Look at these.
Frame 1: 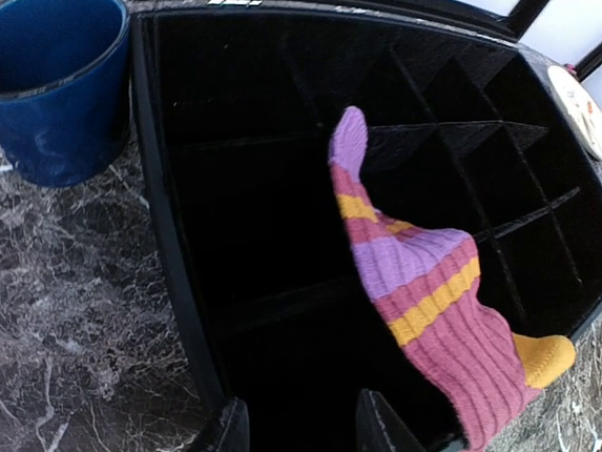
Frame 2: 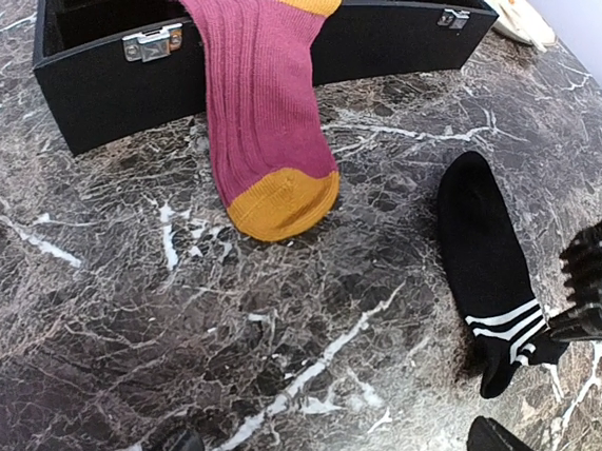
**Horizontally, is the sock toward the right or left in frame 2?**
right

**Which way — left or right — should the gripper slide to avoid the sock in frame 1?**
left

